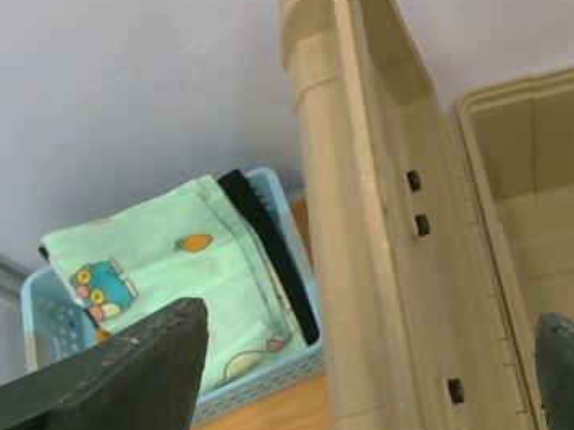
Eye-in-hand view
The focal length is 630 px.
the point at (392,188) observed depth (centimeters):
24
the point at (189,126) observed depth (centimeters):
63
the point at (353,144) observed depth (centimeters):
25
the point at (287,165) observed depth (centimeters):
71
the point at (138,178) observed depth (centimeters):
68
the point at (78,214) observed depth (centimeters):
70
